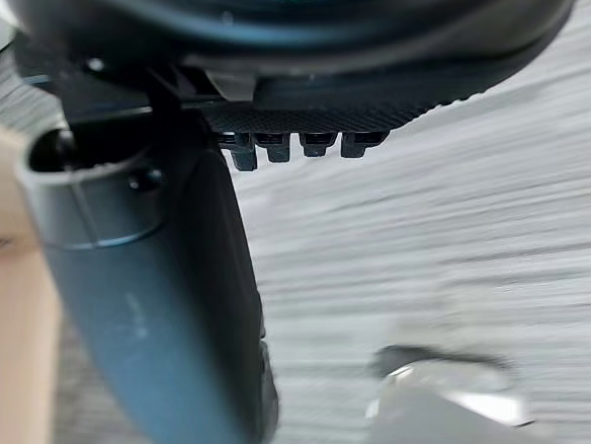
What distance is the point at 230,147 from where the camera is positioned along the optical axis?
104 mm

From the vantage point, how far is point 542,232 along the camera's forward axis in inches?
17.89

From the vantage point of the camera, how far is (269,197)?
26.97 inches

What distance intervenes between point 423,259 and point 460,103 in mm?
294

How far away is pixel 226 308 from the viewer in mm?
76

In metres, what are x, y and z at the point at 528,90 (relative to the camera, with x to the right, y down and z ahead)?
(0.400, -0.225, 0.510)

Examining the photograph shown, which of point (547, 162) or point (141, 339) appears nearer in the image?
point (141, 339)

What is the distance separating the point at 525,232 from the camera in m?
0.46

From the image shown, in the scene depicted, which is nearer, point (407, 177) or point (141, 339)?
point (141, 339)

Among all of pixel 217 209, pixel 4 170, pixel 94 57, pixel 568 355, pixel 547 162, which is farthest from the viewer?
pixel 4 170

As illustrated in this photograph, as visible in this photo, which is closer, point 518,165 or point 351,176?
point 518,165

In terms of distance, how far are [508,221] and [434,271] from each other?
0.14 metres

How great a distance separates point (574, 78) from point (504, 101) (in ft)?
0.35

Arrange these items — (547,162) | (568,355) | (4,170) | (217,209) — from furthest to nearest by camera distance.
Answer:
(4,170), (547,162), (568,355), (217,209)

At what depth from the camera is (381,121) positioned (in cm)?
7.4

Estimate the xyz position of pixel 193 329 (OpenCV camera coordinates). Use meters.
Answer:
(-0.023, 0.024, 0.069)

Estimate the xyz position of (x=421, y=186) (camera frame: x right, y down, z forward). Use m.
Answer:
(0.229, -0.066, 0.548)

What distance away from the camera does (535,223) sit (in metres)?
0.46

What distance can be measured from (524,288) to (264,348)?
1.650 ft

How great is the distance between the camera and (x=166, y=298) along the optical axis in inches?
2.52

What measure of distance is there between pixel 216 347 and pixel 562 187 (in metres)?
0.58

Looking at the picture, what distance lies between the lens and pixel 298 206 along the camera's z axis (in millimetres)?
647
